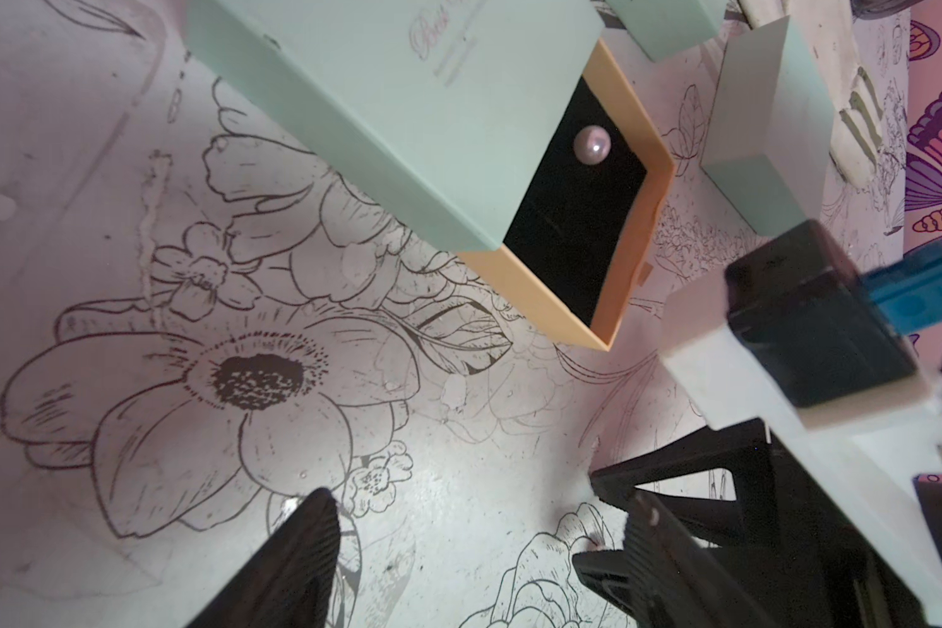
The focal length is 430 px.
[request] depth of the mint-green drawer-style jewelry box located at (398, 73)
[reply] approximately 10.8 cm
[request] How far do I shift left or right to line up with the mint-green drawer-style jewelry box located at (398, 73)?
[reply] left by 2.2 cm
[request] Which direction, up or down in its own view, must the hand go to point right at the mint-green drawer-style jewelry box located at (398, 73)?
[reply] up
